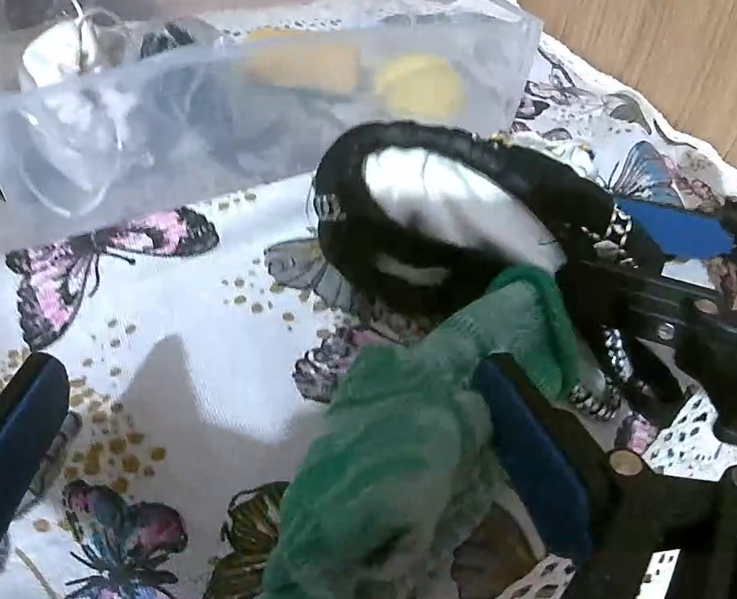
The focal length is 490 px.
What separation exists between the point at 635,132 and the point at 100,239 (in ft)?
0.939

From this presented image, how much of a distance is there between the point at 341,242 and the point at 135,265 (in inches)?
3.00

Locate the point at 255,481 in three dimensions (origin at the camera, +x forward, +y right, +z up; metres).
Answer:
(0.125, -0.029, -0.050)

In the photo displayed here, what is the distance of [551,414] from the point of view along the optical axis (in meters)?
0.088

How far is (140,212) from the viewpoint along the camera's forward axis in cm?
17.0

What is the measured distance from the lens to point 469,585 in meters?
0.116

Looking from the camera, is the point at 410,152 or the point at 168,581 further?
the point at 410,152

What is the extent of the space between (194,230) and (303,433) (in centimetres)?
8.5

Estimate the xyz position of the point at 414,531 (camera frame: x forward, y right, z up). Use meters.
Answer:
(0.081, 0.010, -0.041)

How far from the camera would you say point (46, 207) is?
0.145 meters

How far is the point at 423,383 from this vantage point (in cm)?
10.1

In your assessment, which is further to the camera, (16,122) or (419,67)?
(419,67)

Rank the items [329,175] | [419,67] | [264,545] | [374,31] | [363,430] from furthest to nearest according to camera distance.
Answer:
1. [419,67]
2. [374,31]
3. [329,175]
4. [264,545]
5. [363,430]

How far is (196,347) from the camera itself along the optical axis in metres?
0.151

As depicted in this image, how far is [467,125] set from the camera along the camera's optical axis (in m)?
0.241

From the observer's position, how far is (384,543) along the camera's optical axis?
79 millimetres

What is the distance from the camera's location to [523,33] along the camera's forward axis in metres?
0.208

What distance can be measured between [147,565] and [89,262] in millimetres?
106

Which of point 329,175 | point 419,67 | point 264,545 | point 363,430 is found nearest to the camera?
point 363,430

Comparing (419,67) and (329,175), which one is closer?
(329,175)

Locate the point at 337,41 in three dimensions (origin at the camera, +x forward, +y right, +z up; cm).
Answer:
(15.9, -0.9, 9.2)

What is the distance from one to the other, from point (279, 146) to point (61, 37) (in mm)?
107

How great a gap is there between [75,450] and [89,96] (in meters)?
0.108
